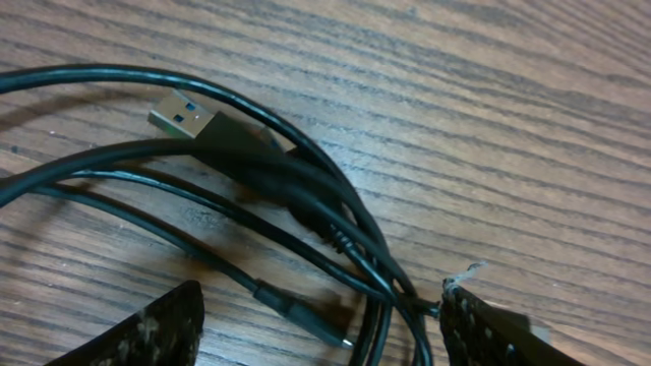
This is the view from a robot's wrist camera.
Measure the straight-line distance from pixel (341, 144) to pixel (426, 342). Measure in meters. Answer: 0.081 metres
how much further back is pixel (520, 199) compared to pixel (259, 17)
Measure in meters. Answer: 0.022 metres
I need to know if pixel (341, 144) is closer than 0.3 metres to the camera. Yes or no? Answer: Yes
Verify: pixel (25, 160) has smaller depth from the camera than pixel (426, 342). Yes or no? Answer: Yes
